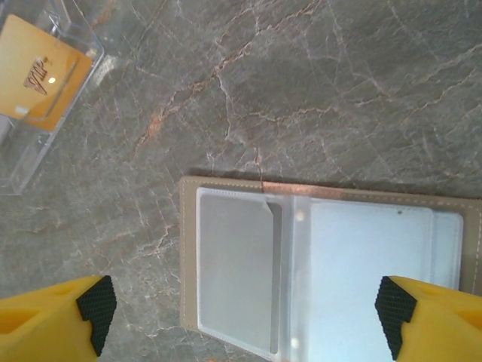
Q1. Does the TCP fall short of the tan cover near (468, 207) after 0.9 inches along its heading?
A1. yes

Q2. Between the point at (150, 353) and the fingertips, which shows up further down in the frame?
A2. In the frame, the point at (150, 353) appears further down.

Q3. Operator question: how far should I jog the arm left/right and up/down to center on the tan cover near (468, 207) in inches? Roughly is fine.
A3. Move 4 inches right and 0 inches up.

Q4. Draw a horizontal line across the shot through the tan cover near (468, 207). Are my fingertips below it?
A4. Yes.

